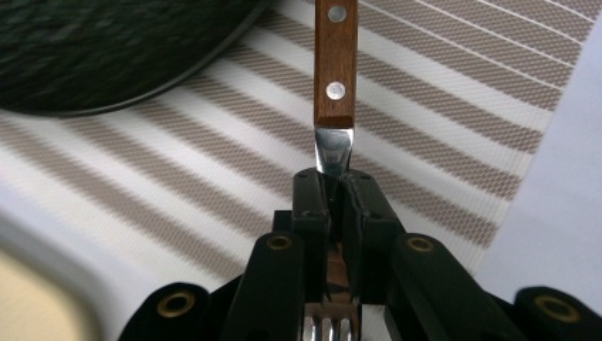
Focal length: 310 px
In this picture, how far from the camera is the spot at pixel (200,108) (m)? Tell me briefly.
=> About 0.150 m from the camera.
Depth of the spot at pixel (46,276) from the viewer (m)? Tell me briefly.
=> Approximately 0.139 m.
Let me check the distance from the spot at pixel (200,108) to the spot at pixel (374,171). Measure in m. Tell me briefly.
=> Best guess: 0.088 m.
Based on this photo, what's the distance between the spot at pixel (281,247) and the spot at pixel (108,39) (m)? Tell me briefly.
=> About 0.140 m.
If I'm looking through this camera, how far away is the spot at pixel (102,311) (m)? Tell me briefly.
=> It's about 0.139 m away.
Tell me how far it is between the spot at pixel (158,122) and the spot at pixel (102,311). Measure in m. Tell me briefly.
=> I'd say 0.090 m.
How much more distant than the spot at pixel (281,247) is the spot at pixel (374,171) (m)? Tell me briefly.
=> My estimate is 0.073 m.
